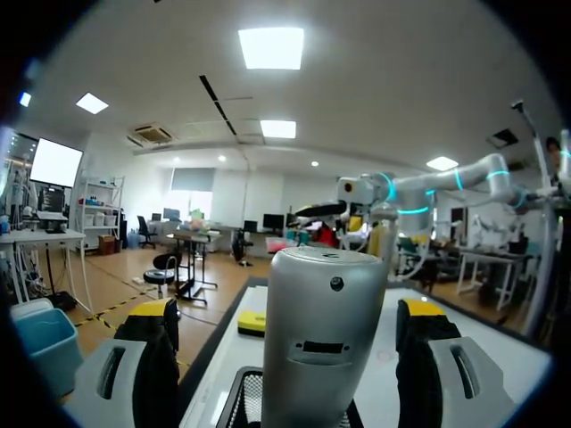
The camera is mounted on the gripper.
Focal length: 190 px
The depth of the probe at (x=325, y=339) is 0.05 m.
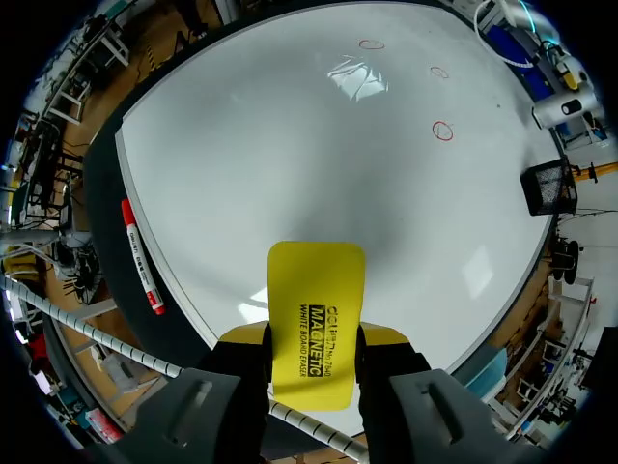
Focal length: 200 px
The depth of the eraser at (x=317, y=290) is 0.09 m.
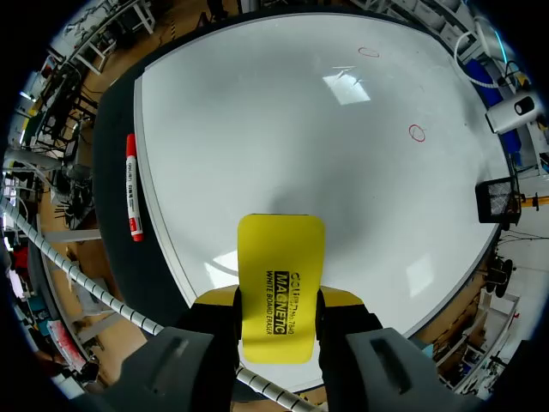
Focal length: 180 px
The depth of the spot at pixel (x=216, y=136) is 0.18 m.
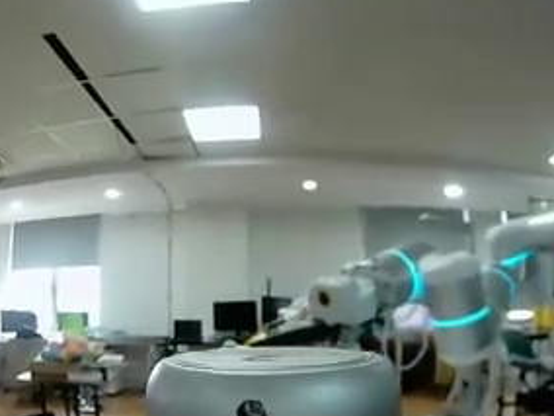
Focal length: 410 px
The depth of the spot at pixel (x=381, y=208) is 4.87 m.
